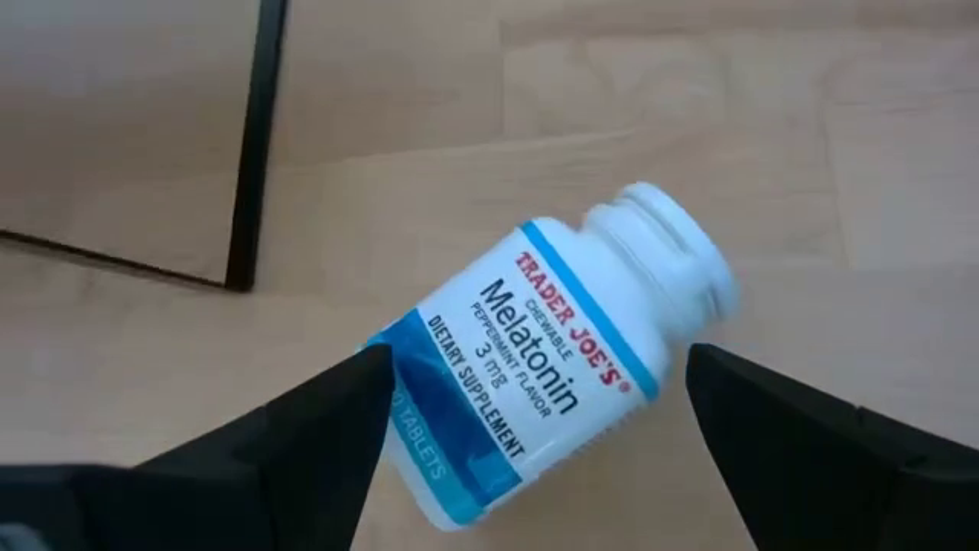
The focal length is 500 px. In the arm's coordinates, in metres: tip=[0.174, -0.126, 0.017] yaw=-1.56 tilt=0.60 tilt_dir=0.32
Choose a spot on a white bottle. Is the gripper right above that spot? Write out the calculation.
White bottle: at (531, 345)
Going straight down, the gripper lands at: (539, 362)
Error right in the picture ~ 0.000 m
Error up in the picture ~ 0.003 m
Picture right, in the arm's axes = (cos(yaw), sin(yaw)) = (cos(-1.56), sin(-1.56)) = (0.011, -1.000)
Picture up, in the arm's axes = (-sin(yaw), cos(yaw)) = (1.000, 0.011)
Move = error right * picture right + error up * picture up = 0.000 * (0.011, -1.000) + 0.003 * (1.000, 0.011) = (0.003, 0.000) m
Target = tip + move = (0.174, -0.126) + (0.003, 0.000) = (0.177, -0.126) m
Distance to move = sqrt(0.003**2 + 0.000**2) = 0.003 m
Lined up (within 0.02 m)? 0.003 < 0.02, so yes
